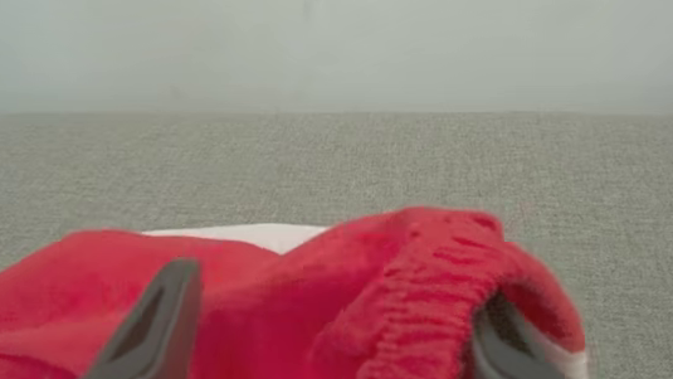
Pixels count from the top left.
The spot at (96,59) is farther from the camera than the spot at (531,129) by 20 cm.
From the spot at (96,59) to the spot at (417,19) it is 26 cm.
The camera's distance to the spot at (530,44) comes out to 45 cm.
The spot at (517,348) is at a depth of 9 cm.
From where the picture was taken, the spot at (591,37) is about 44 cm away.
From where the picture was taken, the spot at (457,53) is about 47 cm away.
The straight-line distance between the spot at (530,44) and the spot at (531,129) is 16 cm.
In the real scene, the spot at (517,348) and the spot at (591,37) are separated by 41 cm, point to point.
